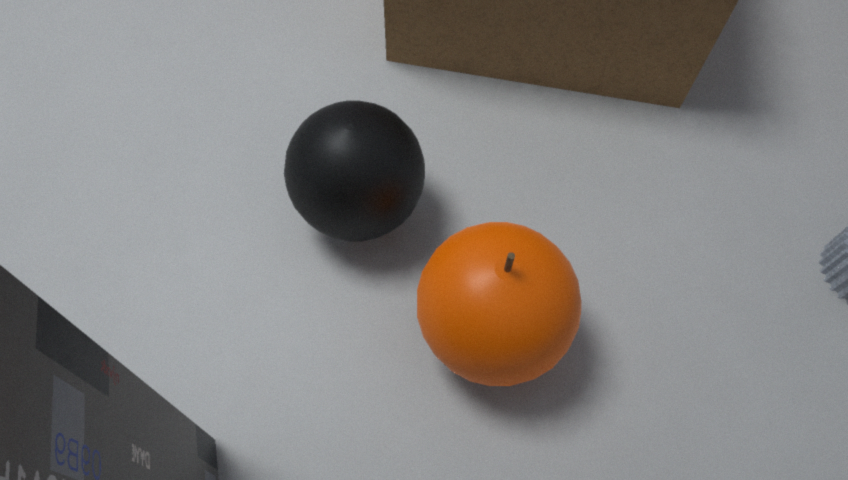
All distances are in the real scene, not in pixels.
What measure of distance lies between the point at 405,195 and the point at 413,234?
40 millimetres

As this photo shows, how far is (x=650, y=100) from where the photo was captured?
13.09 inches

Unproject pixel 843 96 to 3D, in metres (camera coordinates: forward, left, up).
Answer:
(0.340, -0.221, 0.076)

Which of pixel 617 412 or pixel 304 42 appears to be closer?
pixel 617 412

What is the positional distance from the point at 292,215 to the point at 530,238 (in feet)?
0.39

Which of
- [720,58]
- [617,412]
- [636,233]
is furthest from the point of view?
[720,58]

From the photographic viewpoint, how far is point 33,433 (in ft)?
0.39

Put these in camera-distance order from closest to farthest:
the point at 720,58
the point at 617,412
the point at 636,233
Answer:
the point at 617,412, the point at 636,233, the point at 720,58

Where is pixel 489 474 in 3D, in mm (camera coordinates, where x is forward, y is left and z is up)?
(245, -25, -89)

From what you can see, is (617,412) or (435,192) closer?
(617,412)

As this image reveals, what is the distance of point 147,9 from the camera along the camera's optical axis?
36.3 centimetres

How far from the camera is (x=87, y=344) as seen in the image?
149 millimetres

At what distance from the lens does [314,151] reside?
24.9 cm

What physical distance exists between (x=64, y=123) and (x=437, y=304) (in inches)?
8.79

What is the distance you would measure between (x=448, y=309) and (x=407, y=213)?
0.191ft

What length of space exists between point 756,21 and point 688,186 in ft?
0.42

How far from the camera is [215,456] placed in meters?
0.24

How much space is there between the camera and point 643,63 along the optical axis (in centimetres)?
31.3

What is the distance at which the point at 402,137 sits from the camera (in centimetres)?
25.7

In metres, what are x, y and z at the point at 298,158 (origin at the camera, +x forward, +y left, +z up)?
(0.253, 0.049, 0.032)

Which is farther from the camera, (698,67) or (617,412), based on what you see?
(698,67)

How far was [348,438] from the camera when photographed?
250mm

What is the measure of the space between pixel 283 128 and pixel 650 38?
0.18 meters
